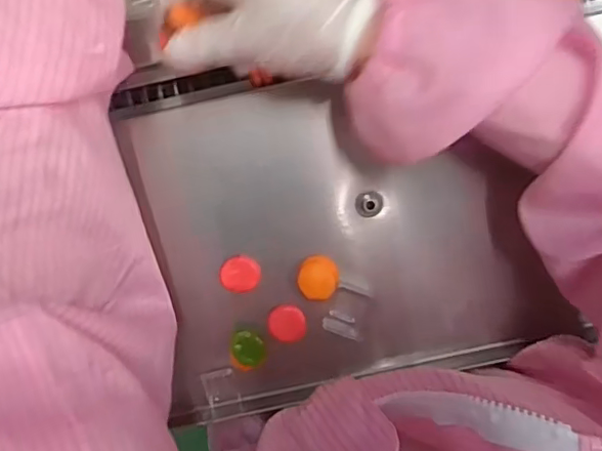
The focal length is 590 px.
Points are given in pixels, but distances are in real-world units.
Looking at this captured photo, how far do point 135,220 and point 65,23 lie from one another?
4.82 inches

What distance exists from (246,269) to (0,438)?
20.8 cm

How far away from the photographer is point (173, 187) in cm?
43.8

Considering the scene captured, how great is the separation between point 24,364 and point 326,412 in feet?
0.537

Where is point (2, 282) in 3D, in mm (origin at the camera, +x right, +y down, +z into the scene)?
(-147, 28, 292)

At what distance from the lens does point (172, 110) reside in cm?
42.3

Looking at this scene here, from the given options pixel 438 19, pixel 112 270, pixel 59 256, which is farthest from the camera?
pixel 112 270

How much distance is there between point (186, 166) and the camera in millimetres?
436

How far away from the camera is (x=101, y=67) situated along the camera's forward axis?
31.3 cm

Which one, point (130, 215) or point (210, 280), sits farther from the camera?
point (210, 280)

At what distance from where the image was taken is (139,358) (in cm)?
34.7

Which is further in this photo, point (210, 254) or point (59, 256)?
point (210, 254)

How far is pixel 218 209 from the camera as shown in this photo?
44.7cm

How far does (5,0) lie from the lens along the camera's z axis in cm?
29.1

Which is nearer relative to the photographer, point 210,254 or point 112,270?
point 112,270

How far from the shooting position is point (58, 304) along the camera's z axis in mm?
304

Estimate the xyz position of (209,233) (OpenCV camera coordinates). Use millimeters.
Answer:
(-70, 6, 449)

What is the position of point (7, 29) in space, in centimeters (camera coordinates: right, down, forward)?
(-14.6, -9.7, 29.4)

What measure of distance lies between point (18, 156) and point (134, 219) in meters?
0.084

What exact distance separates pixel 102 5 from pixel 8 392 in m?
0.199

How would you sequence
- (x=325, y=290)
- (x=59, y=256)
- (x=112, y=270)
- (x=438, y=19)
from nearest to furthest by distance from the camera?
(x=438, y=19) → (x=59, y=256) → (x=112, y=270) → (x=325, y=290)

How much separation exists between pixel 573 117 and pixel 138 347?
271 mm

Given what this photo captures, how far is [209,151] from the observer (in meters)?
0.437
